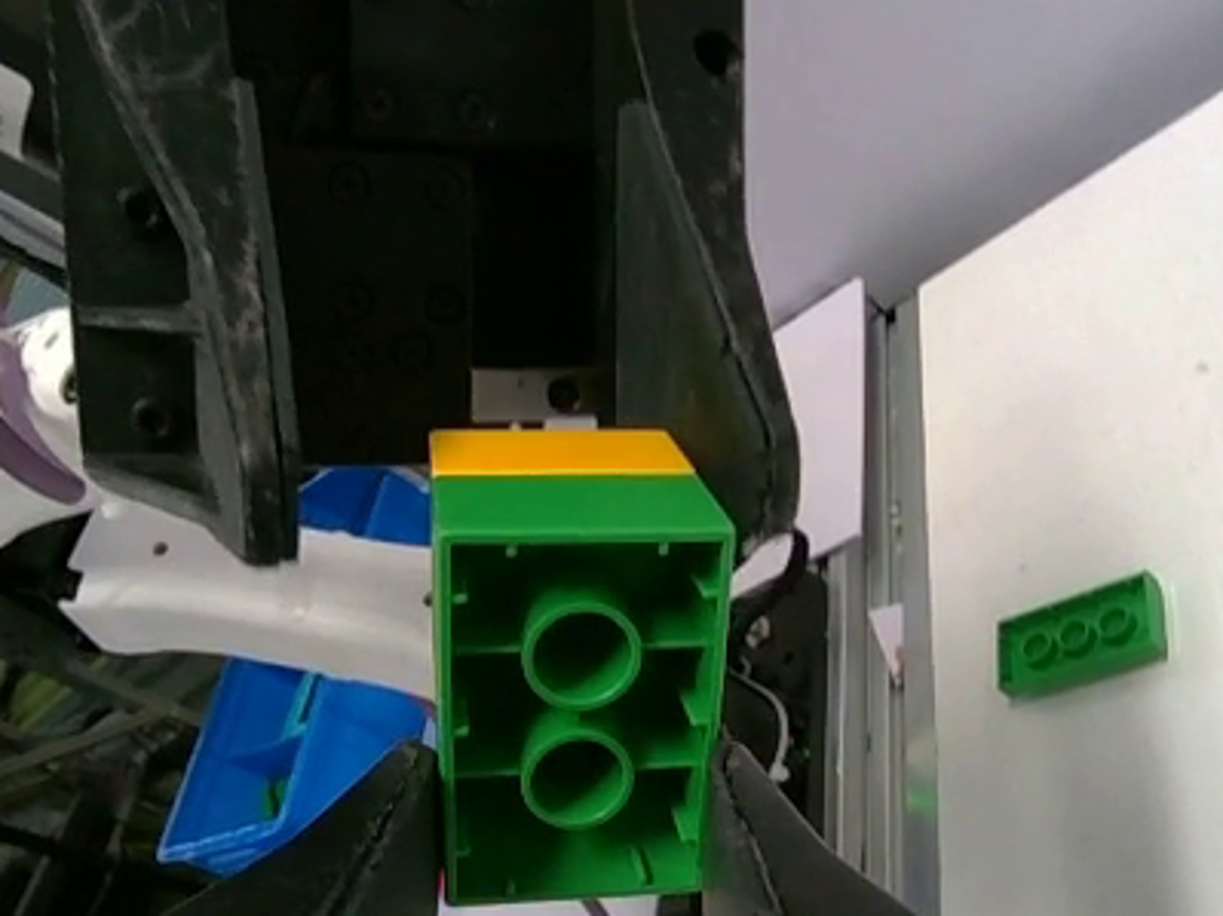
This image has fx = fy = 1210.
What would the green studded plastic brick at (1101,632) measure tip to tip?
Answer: 67 millimeters
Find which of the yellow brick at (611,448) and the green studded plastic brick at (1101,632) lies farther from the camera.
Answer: the green studded plastic brick
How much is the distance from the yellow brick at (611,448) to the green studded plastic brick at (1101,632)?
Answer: 346 millimeters
